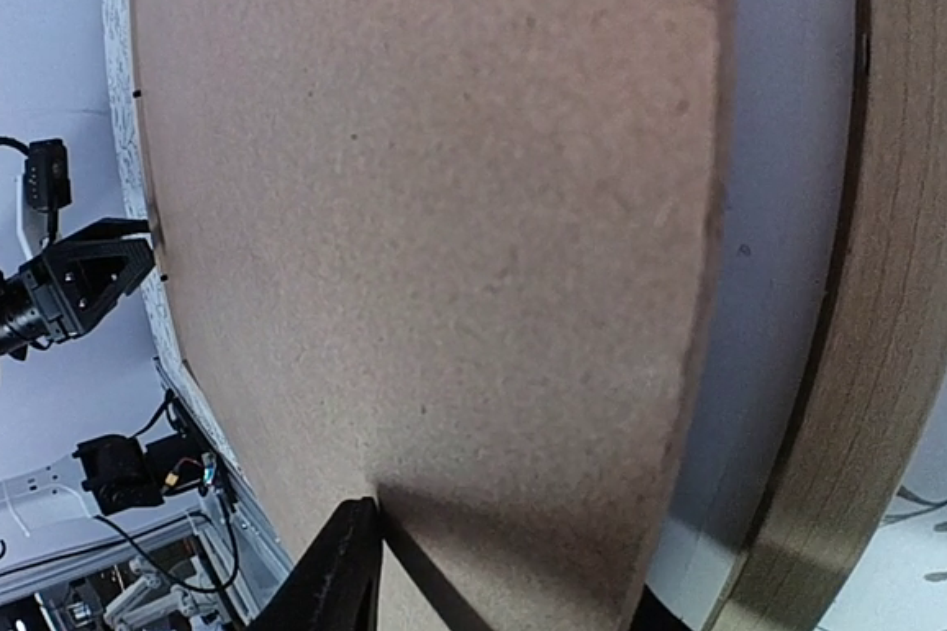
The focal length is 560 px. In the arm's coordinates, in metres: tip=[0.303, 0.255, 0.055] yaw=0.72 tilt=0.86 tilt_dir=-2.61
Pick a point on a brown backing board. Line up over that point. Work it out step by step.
Brown backing board: at (436, 341)
Spot straight below the gripper: (460, 522)
Gap right in the image ≈ 0.004 m
Gap up in the image ≈ 0.042 m
Image right, in the arm's axes = (cos(yaw), sin(yaw)) = (cos(0.72), sin(0.72)) = (0.752, 0.659)
Image up, in the arm's axes = (-sin(yaw), cos(yaw)) = (-0.659, 0.752)
Move = gap right * image right + gap up * image up = 0.004 * (0.752, 0.659) + 0.042 * (-0.659, 0.752) = (-0.025, 0.034) m
Goal = tip + move = (0.303, 0.255) + (-0.025, 0.034) = (0.278, 0.289) m
Length of the move = sqrt((-0.025)^2 + 0.034^2) = 0.042 m
Lined up to begin with (within 0.02 m)? 0.042 >= 0.02, so no
